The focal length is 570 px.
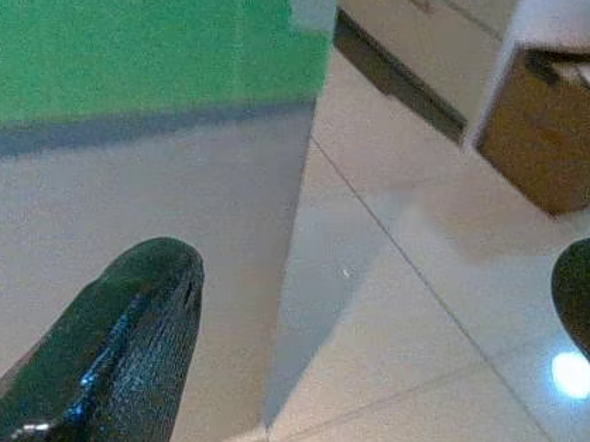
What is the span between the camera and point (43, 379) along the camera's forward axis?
0.065 m

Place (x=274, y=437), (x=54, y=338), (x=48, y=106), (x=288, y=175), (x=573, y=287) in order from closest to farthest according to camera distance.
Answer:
(x=54, y=338)
(x=573, y=287)
(x=48, y=106)
(x=288, y=175)
(x=274, y=437)

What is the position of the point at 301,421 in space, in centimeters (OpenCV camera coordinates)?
(1.1, 31.4, 89.0)

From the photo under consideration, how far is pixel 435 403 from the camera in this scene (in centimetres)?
93.0

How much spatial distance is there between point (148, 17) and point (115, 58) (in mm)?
34

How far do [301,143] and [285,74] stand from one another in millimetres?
70

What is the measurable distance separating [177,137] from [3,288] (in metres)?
0.182

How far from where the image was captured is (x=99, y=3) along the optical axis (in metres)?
0.343

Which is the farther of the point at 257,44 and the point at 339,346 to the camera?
the point at 339,346

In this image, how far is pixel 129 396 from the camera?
0.071 m

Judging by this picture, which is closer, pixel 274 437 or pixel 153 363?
pixel 153 363

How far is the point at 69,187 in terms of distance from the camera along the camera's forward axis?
422 mm

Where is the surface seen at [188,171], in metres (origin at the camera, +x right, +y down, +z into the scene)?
(-0.082, -0.038, 0.453)

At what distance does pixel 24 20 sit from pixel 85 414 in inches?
12.95

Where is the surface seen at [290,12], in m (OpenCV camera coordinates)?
(-0.003, -0.142, 0.393)

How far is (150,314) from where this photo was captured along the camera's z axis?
7.7 centimetres

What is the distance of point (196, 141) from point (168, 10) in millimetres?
104

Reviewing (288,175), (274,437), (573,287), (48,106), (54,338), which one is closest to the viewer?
(54,338)

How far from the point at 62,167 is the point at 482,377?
0.811m

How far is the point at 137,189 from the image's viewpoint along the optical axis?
44.6cm

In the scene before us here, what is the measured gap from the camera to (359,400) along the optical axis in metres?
0.923

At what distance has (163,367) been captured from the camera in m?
0.081

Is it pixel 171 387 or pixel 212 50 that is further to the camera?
pixel 212 50
